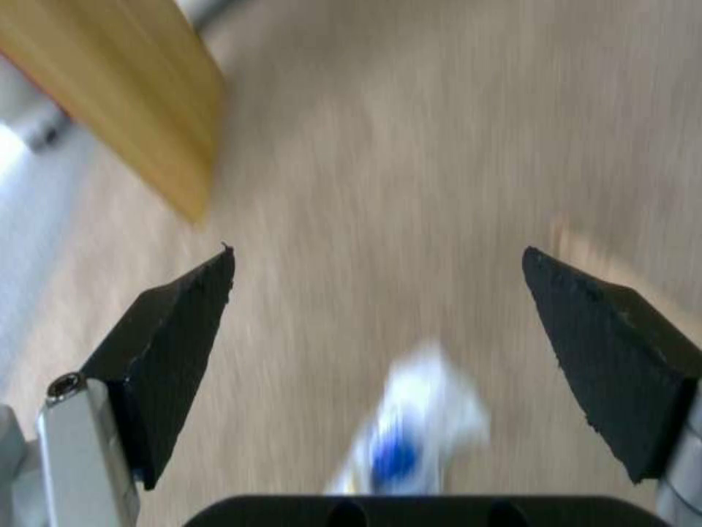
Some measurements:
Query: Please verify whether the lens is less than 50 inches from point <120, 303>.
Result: Yes.
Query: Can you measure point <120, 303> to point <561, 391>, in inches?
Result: 24.8 inches.
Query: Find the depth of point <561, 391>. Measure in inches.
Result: 11.2 inches.
